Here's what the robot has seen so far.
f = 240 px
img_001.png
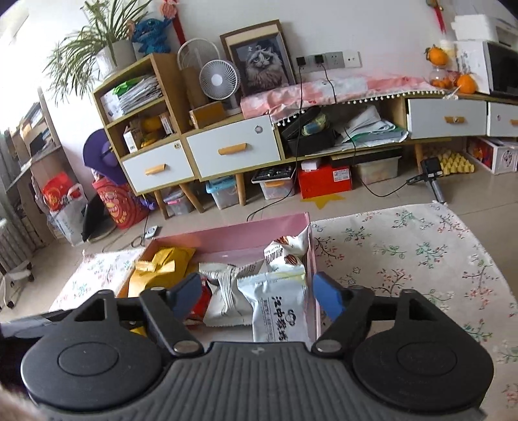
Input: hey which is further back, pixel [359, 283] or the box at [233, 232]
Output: The box at [233, 232].
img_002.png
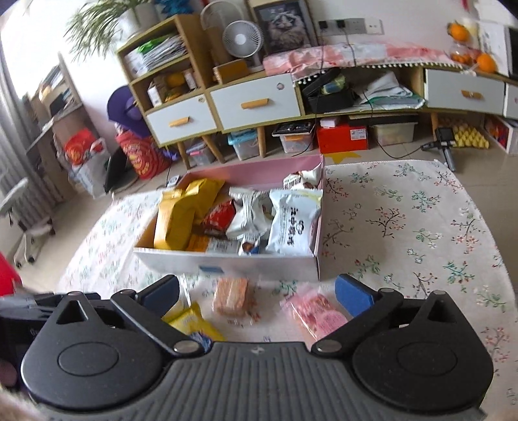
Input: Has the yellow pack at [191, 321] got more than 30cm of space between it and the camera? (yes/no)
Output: No.
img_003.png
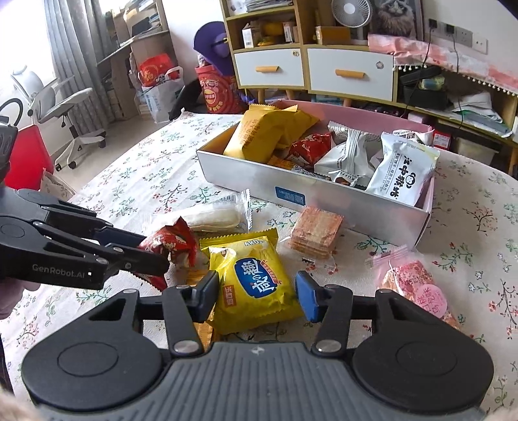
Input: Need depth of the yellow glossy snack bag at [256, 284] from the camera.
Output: 14.5cm.
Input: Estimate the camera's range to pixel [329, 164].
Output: 24.2cm.
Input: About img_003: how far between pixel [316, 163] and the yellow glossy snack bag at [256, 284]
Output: 16.2cm.
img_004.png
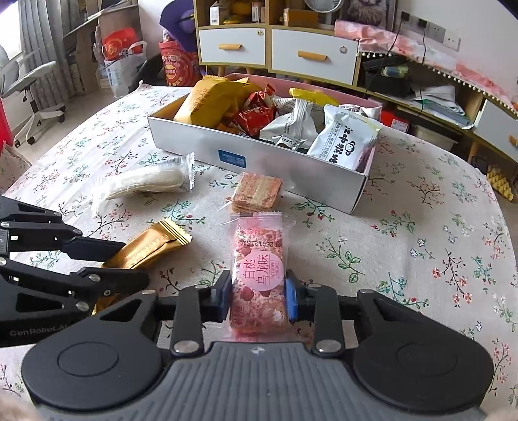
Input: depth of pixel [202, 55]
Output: 98.0cm.
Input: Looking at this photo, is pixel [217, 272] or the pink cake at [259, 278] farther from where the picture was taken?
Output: Pixel [217, 272].
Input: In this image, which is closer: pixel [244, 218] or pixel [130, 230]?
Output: Pixel [244, 218].
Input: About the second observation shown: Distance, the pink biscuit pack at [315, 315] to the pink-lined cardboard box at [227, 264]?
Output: 11.2cm.
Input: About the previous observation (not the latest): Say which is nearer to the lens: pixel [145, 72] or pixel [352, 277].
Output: Pixel [352, 277].
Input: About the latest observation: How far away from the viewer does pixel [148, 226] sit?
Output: 20.4cm.
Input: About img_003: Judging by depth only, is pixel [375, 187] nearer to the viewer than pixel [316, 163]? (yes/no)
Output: Yes.
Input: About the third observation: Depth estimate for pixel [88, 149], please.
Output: 162.3cm.
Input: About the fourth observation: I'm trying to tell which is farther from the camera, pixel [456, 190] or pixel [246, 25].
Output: Pixel [246, 25].
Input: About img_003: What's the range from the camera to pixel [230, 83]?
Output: 122.8cm.
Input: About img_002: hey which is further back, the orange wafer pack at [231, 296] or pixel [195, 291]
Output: Pixel [195, 291].
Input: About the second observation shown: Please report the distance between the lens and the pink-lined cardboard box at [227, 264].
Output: 25.9cm.
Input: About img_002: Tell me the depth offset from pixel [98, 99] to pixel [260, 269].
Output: -104.0cm.
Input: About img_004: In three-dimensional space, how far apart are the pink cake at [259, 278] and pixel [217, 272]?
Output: 5.5cm.
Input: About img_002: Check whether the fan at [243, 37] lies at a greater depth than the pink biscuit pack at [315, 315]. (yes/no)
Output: Yes.
